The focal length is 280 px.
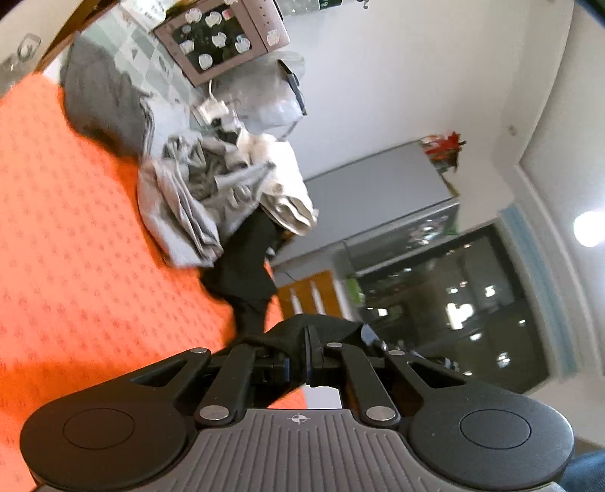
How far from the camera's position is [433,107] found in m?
1.311

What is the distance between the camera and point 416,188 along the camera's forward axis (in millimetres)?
1482

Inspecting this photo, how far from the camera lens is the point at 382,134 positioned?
4.850ft

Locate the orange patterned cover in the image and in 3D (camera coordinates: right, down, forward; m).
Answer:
(76, 246), at (-0.232, -0.016, 0.225)

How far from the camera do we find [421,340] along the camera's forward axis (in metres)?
1.855

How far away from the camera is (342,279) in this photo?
202.3 centimetres

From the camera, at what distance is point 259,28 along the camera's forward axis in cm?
62.2

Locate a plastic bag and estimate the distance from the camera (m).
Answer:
(264, 98), 0.790 m

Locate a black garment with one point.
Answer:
(324, 325)

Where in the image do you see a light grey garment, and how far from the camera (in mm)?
(181, 211), 364 mm

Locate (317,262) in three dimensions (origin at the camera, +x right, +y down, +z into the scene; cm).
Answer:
(11.3, 0.3, 162.6)

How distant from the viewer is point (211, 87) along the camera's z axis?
0.826m

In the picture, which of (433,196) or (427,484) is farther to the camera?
(433,196)

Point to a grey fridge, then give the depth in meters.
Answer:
(378, 197), 1.540 meters

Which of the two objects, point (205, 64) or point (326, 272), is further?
point (326, 272)

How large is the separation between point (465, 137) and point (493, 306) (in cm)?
126.7

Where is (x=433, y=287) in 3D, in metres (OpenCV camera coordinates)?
(1.026, 0.196, 1.950)

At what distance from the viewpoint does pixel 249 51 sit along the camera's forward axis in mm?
687

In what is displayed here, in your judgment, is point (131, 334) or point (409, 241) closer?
point (131, 334)

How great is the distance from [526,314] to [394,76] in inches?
76.67

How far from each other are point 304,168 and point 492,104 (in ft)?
4.417

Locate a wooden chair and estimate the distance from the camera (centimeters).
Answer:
[310,295], 142.3 centimeters

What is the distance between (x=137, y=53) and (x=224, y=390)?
721mm
